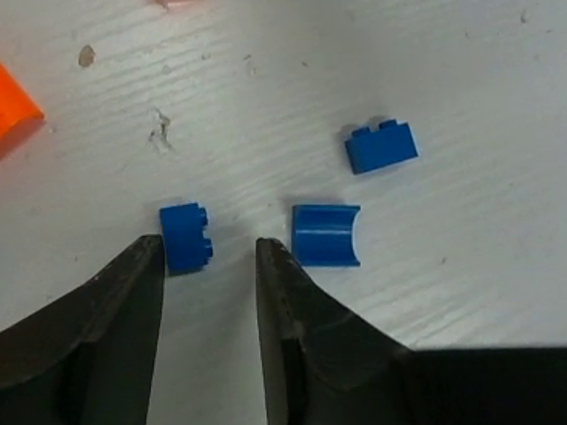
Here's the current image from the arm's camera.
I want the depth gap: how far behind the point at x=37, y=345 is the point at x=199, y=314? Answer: 0.075 m
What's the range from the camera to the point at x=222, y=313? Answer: 0.157 m
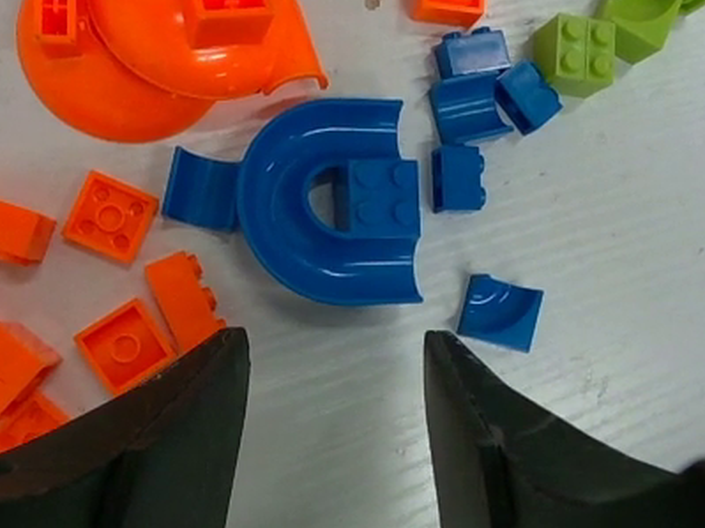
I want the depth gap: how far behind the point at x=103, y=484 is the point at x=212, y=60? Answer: 0.073 m
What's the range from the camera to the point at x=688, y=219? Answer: 0.185 m
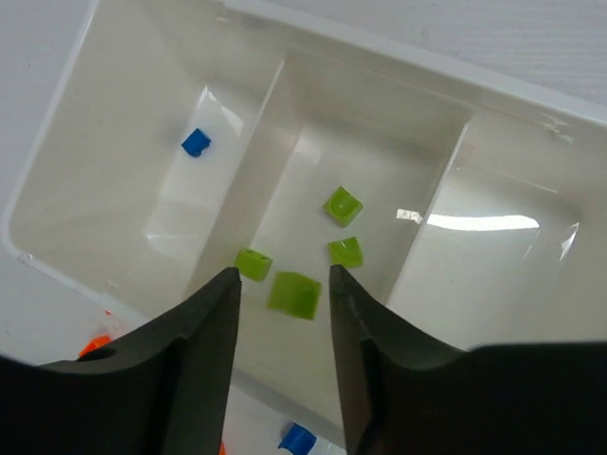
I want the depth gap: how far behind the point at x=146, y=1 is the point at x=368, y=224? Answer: 0.044 m
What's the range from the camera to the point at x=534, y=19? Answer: 0.230 m
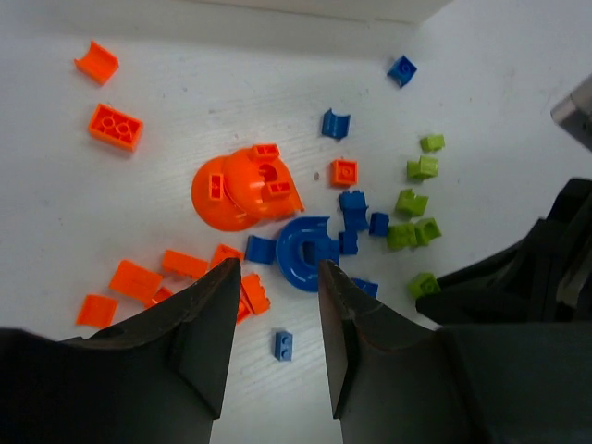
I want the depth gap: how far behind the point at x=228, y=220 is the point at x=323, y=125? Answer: 0.034 m
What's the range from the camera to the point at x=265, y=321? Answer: 0.223 m
